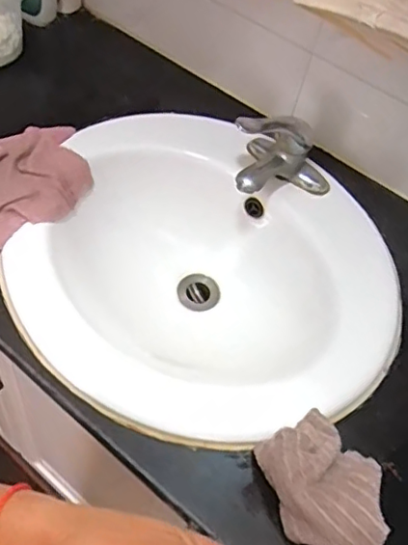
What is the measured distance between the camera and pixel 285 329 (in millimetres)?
810

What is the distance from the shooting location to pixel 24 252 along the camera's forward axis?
67.2 centimetres

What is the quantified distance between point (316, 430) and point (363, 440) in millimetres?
62

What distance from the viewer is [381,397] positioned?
2.104 ft

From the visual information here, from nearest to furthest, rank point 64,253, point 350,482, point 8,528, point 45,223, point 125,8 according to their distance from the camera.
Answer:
point 8,528 < point 350,482 < point 45,223 < point 64,253 < point 125,8

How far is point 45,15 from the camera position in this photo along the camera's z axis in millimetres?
923

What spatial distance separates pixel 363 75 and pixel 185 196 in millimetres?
295

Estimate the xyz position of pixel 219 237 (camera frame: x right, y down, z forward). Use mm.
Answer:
(23, -52, 829)

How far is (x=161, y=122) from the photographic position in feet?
2.717

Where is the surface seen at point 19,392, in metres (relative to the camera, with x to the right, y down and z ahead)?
(-0.379, 0.242, 1.219)

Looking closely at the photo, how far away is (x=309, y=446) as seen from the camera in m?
0.553

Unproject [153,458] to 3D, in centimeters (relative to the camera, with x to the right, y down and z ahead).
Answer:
(-4.8, 17.6, 57.7)

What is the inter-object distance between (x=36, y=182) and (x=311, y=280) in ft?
1.290

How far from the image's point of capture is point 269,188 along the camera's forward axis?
2.514 feet

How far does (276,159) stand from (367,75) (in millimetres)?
166

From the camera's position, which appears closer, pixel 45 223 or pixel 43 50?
pixel 45 223

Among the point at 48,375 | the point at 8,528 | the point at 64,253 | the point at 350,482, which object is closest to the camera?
the point at 8,528

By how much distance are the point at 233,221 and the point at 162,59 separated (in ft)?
1.083

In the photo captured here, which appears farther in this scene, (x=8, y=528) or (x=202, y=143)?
(x=202, y=143)

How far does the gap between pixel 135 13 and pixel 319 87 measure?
350 mm

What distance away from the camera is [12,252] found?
2.202ft

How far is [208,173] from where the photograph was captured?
80.9cm

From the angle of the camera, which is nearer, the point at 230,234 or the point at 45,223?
the point at 45,223
